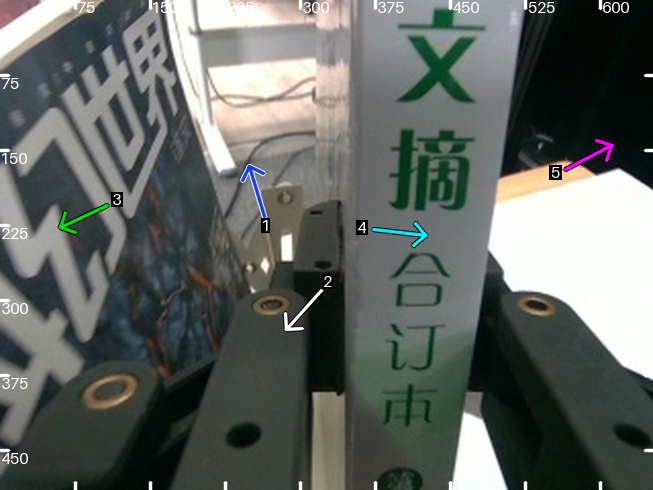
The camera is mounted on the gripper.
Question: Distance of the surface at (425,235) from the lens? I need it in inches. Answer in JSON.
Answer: {"answer_in": 2.5}

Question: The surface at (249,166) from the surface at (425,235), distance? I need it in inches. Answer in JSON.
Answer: {"answer_in": 67.4}

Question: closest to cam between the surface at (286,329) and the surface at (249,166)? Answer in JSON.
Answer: {"answer": "surface at (286,329)"}

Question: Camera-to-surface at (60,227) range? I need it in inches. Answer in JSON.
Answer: {"answer_in": 3.9}

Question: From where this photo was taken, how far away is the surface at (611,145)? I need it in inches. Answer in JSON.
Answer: {"answer_in": 53.5}

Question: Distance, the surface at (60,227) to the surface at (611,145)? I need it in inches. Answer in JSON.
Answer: {"answer_in": 63.8}

